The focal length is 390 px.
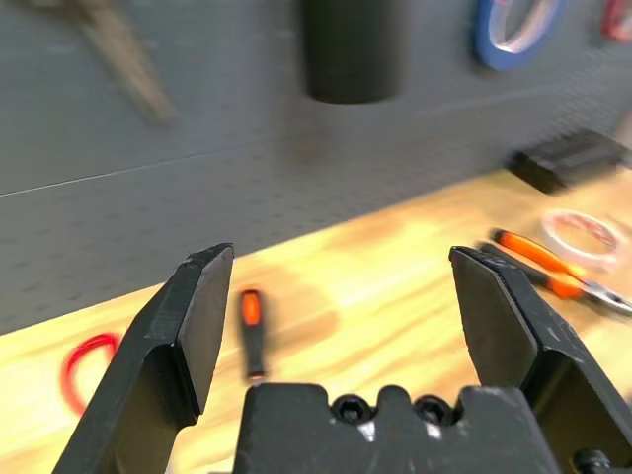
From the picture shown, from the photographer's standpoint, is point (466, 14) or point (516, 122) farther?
point (516, 122)

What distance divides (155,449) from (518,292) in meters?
0.09

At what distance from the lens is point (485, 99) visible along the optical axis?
17.80 inches

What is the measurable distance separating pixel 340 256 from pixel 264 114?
16.9cm

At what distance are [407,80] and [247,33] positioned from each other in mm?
169

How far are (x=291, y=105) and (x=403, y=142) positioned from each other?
15.1 cm

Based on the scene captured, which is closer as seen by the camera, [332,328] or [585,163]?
[332,328]

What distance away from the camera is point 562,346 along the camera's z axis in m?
0.08

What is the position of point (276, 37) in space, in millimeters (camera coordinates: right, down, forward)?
(-27, -145, 282)

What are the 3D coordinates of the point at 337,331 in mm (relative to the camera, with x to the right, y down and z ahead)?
(20, 83, 344)

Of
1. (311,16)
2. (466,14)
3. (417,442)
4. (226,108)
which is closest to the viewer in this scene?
(417,442)

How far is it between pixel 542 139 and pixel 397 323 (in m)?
0.42

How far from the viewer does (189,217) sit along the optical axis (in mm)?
334

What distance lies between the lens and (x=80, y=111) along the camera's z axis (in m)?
0.24

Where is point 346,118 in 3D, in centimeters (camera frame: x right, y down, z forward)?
(2.9, -10.9, 36.0)

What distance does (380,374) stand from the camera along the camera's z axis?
0.32m

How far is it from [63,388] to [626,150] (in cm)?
77.8

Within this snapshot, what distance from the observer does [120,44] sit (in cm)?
21.3

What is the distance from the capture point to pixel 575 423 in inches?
2.86

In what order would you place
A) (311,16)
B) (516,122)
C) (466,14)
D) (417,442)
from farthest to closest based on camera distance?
(516,122) > (466,14) > (311,16) > (417,442)

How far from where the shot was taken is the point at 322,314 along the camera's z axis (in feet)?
1.17

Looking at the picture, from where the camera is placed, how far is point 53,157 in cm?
25.1

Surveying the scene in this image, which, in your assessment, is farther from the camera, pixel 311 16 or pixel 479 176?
pixel 479 176
